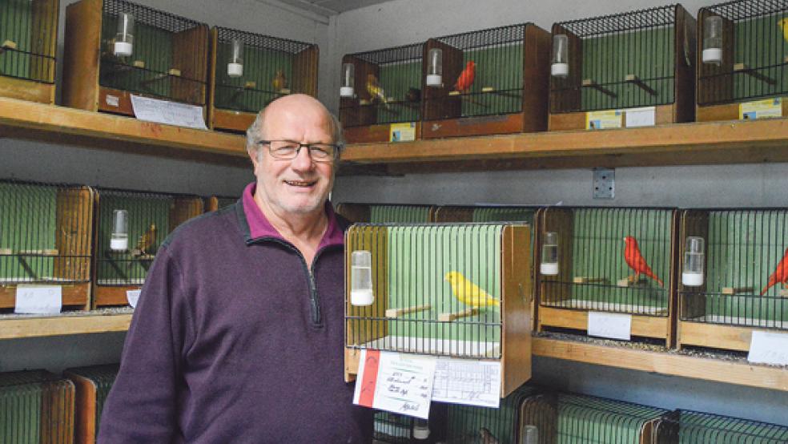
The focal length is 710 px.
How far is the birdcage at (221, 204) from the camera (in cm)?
218.9
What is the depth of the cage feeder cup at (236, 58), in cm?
208.4
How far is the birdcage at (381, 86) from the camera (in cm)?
230.7
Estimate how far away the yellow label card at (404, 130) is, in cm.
217.4
